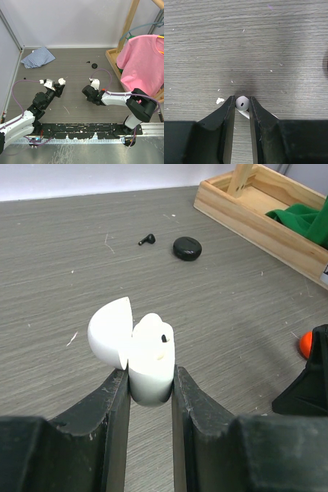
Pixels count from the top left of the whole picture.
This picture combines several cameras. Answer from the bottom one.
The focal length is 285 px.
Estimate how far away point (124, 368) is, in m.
0.120
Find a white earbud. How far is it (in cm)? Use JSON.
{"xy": [156, 338], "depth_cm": 13.1}
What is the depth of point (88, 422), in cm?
7.4
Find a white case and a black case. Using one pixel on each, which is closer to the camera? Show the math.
White case: at (153, 381), depth ≈ 11.7 cm
Black case: at (187, 249), depth ≈ 46.5 cm
Depths: 11.7 < 46.5
Closer: white case
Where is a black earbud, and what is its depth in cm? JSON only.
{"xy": [147, 239], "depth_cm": 48.5}
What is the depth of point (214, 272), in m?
0.467
